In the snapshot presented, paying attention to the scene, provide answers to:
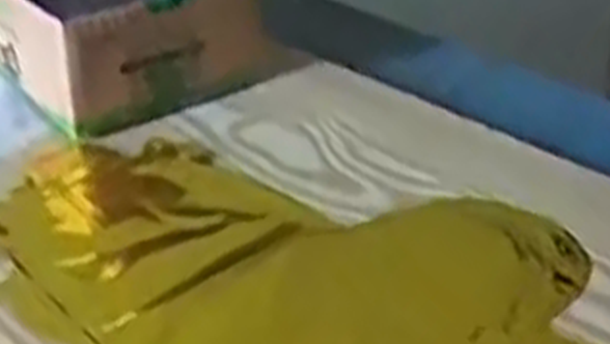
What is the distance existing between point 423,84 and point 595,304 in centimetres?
28.5

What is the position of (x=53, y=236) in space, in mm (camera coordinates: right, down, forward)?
(-127, 33, 624)

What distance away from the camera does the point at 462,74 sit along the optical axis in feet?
2.608

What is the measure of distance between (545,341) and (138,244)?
0.202 meters

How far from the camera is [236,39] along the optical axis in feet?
2.386

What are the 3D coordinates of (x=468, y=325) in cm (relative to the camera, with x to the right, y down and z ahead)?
(6.7, 6.3, 51.2)

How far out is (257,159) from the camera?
0.678 metres

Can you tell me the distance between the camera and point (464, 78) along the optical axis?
794mm

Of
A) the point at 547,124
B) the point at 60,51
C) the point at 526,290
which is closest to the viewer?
the point at 526,290

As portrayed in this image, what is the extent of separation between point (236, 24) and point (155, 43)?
0.049m

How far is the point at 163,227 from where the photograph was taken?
23.96 inches

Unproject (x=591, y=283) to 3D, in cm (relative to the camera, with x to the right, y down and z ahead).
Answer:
(12.8, 5.0, 55.8)

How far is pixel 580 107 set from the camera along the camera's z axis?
758 millimetres

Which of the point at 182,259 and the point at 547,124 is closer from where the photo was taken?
the point at 182,259

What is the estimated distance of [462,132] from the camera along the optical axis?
0.673 metres

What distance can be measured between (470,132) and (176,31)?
0.177 meters

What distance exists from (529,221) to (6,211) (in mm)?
264

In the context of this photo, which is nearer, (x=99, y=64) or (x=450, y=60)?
(x=99, y=64)

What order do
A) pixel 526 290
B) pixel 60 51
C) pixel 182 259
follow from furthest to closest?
pixel 60 51
pixel 182 259
pixel 526 290

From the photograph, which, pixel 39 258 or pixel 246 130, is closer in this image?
pixel 39 258

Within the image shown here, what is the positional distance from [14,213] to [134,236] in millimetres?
70

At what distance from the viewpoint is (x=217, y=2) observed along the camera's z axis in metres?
0.710

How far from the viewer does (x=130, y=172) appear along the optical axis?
26.29 inches
